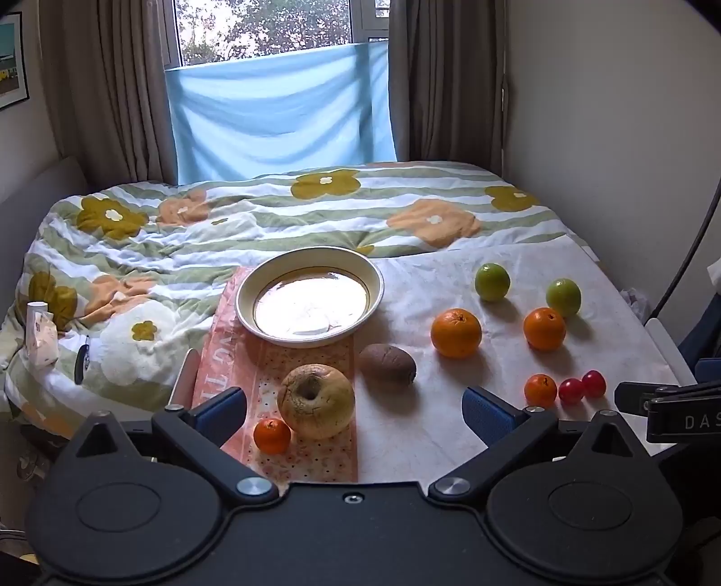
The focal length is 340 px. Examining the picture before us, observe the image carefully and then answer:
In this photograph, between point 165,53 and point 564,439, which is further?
point 165,53

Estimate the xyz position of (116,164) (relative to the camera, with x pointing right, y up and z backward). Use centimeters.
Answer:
(-116.3, 72.9, -122.4)

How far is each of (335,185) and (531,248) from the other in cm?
84.0

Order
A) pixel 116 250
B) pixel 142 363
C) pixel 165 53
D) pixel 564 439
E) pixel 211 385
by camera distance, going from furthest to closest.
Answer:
pixel 165 53, pixel 116 250, pixel 142 363, pixel 211 385, pixel 564 439

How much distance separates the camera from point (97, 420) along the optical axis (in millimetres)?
75

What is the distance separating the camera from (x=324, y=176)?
1.257 m

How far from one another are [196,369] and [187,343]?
0.354m

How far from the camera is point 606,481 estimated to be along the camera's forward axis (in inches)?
2.02

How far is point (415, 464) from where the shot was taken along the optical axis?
0.295 meters

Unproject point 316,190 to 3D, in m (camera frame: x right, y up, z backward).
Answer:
(-0.138, 0.457, -1.187)

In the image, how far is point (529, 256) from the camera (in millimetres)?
535

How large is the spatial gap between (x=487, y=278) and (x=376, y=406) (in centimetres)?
23.4

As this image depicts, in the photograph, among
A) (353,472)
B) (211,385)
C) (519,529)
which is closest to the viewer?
(519,529)

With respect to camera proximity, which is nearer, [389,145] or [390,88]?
[390,88]

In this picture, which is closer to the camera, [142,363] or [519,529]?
[519,529]

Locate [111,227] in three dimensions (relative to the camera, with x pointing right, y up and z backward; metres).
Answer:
(-0.890, 0.316, -0.971)

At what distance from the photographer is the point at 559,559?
3.6 cm

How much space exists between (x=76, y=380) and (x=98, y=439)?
82.0cm

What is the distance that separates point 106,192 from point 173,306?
2.777ft

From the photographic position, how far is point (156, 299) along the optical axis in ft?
2.671

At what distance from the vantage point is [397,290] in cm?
48.2

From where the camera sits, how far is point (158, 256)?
38.62 inches
